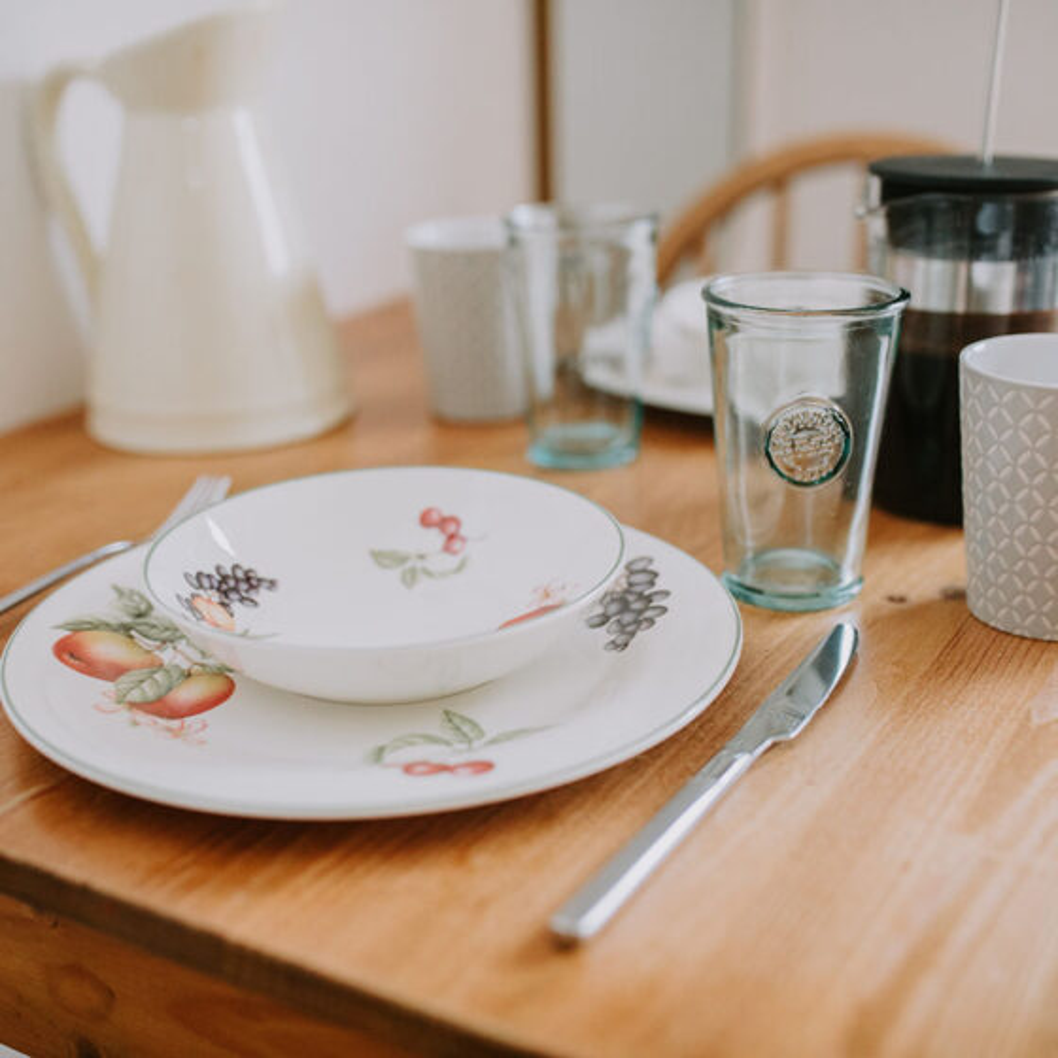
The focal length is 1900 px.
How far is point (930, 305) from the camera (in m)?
0.818
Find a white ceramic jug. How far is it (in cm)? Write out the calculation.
Location: (193, 255)
Edges: (159, 36), (227, 448)
Apparent size = √((227 - 159)² + (448 - 36)²) = 418 px
True size ≈ 21.4 cm
Depth = focal length · true size / apparent size = 1900 · 21.4 / 418 = 97.3 cm
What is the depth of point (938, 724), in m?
0.679
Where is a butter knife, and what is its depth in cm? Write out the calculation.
Location: (709, 788)
Edges: (562, 939), (856, 633)
Apparent size = √((856 - 562)² + (939 - 633)²) = 424 px
True size ≈ 14.2 cm
Depth = focal length · true size / apparent size = 1900 · 14.2 / 424 = 63.6 cm
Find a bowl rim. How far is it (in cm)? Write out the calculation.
Location: (388, 645)
Edges: (146, 580), (622, 554)
Apparent size = √((622 - 146)² + (580 - 554)²) = 477 px
True size ≈ 16.4 cm
Depth = focal length · true size / apparent size = 1900 · 16.4 / 477 = 65.3 cm
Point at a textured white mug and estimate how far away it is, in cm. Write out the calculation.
Location: (465, 318)
Edges: (450, 220), (482, 418)
Apparent size = √((482 - 450)² + (418 - 220)²) = 201 px
True size ≈ 10.9 cm
Depth = focal length · true size / apparent size = 1900 · 10.9 / 201 = 103.0 cm
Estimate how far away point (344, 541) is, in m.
0.780
